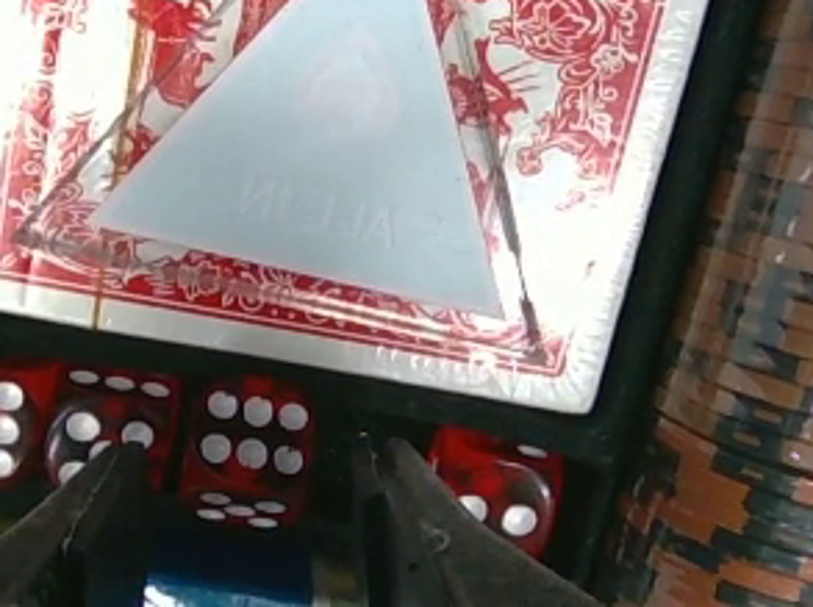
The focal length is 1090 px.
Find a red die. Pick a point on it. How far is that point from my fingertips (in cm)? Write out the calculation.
Where the fingertips would meet: at (254, 469), depth ≈ 14.9 cm
Red die: at (248, 455), depth ≈ 15.1 cm
Forward = object depth - fingertip depth = 15.1 - 14.9 = 0.2 cm
Right of the fingertips ≈ -0.1 cm
Down from the fingertips ≈ -0.2 cm
Straight-line distance = √(forward² + right² + down²) = √(0.2² + (-0.1)² + (-0.2)²) = 0.3 cm
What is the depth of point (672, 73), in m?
0.14
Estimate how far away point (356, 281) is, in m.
0.14
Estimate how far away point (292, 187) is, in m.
0.14
